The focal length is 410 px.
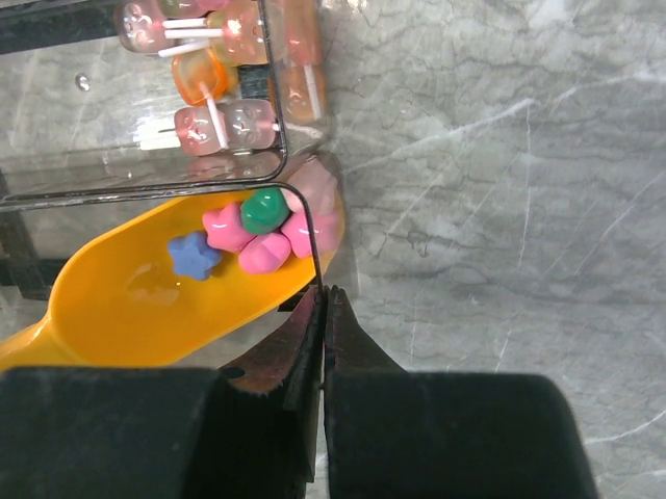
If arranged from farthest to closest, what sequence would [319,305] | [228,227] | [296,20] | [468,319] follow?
[468,319] > [228,227] > [296,20] > [319,305]

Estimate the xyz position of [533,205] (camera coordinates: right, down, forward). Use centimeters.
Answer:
(7.8, -1.7, 16.5)

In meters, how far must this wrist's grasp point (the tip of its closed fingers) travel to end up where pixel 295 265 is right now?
0.029

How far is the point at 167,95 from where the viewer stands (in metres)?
0.178

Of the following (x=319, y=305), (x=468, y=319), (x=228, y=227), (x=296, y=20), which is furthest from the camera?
(x=468, y=319)

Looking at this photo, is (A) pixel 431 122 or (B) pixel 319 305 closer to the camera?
(B) pixel 319 305

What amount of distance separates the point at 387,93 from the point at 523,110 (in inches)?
2.04

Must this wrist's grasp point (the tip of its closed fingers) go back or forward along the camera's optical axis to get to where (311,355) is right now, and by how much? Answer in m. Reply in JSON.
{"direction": "back", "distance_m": 0.062}

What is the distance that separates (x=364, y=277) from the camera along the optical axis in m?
0.194

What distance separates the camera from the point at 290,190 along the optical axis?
15.1cm

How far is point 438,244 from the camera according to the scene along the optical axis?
180mm

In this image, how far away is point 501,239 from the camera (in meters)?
0.173

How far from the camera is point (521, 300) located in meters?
0.182

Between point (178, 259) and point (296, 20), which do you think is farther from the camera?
point (178, 259)

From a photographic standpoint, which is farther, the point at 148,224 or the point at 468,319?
the point at 468,319

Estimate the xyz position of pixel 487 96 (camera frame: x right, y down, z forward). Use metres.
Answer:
(0.055, -0.057, 0.153)

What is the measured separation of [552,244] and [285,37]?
13.3 cm

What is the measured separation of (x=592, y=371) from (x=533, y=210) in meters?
0.086

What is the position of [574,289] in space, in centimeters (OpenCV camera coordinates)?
(10.1, 1.8, 17.5)

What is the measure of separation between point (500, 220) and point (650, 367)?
9.9cm

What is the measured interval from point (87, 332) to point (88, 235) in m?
0.081

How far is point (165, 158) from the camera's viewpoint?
0.623 ft

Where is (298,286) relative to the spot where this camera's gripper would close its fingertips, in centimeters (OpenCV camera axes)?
(-1.2, -0.3, 1.8)

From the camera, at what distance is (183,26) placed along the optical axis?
0.148 metres

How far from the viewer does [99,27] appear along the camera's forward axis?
0.173 m

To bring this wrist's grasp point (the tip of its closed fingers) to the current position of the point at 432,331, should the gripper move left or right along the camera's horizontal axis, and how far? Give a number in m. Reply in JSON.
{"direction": "right", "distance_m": 0.049}

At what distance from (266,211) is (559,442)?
0.139 metres
